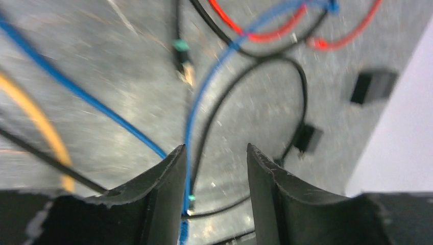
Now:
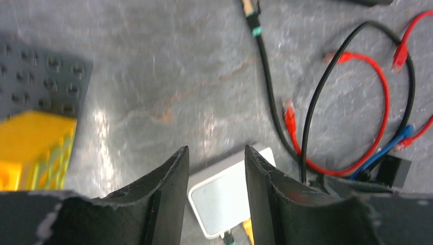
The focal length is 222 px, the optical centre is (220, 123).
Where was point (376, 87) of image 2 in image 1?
out of view
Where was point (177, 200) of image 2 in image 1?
on the gripper
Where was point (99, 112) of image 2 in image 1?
out of view
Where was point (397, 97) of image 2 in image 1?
out of view
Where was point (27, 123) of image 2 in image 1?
out of view
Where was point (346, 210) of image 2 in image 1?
on the gripper
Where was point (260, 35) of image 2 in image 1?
out of view
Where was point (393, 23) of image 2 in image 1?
out of view
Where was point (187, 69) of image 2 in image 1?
out of view
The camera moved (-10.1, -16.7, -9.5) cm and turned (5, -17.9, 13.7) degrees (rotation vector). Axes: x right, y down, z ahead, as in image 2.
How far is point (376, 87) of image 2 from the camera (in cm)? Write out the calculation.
In image 1: out of view, so can't triangulate
Depth ~ 33.0 cm
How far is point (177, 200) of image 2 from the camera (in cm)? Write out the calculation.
In image 1: it moves with the camera, so can't triangulate
Depth ~ 9.8 cm
